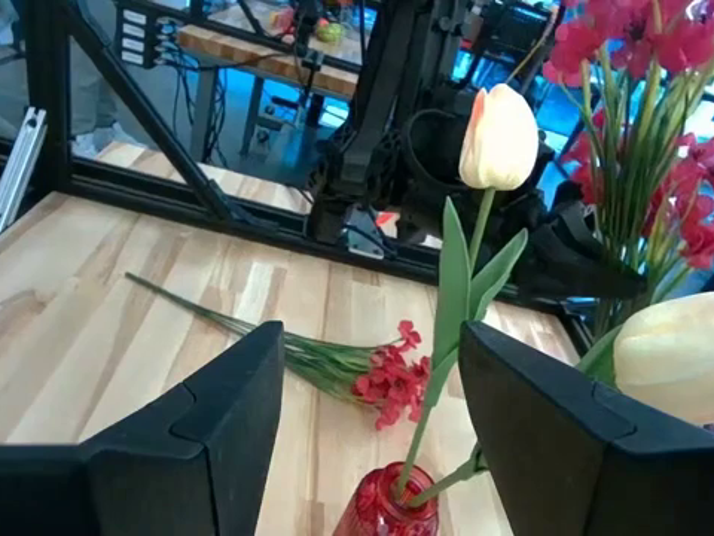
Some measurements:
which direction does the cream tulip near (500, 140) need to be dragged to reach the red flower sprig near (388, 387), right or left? left
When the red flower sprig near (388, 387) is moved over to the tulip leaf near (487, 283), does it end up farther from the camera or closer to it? closer
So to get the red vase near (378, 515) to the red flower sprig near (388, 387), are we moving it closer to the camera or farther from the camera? farther
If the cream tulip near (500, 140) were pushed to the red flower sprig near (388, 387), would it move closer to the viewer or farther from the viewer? farther
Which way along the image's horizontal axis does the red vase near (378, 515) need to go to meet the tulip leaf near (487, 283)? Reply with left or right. right
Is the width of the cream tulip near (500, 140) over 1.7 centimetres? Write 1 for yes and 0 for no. 1
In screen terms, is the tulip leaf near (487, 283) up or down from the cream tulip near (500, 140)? down
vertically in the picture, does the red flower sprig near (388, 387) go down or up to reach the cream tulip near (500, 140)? up
